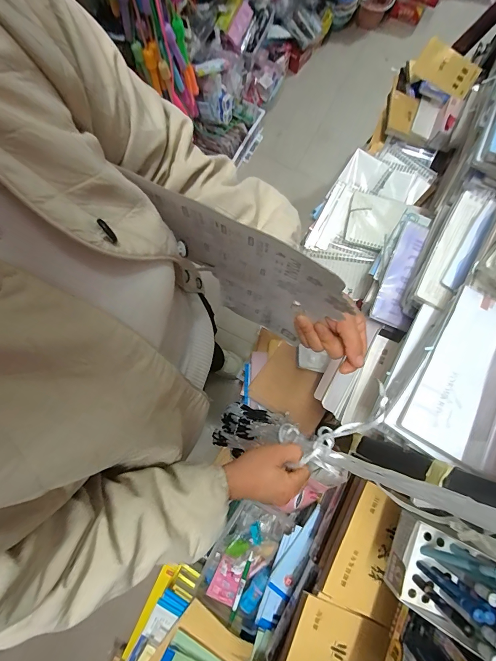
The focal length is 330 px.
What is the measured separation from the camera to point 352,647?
1.675ft

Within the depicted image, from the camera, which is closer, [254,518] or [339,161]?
[254,518]

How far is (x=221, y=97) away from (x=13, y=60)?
1253mm

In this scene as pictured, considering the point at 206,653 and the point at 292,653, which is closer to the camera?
the point at 292,653

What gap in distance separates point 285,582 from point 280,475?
0.40 metres

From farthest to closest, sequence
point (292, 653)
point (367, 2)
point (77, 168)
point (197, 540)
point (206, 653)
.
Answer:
point (367, 2) > point (206, 653) > point (292, 653) > point (197, 540) > point (77, 168)

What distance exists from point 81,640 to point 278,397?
123.3 cm

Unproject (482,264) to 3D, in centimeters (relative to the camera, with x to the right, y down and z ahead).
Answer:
(26.6, -7.5, 37.7)

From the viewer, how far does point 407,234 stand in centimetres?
57.9

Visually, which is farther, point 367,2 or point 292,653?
point 367,2

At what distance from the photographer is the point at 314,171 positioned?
1.60 metres

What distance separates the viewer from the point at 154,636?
67.5 cm

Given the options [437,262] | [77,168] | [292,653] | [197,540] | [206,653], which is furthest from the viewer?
[206,653]

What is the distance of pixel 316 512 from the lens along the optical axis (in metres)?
0.69

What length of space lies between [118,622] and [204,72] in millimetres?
2010

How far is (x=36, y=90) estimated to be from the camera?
0.19 metres

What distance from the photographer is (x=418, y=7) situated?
1.47 metres

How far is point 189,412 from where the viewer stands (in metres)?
0.42

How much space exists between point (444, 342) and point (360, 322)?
0.10m

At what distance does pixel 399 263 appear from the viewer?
557 mm

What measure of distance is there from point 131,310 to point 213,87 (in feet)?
4.17

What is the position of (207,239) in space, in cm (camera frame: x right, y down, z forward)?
(-3.9, -8.8, 32.0)

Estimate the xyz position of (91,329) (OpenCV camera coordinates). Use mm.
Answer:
(-101, -1, 214)
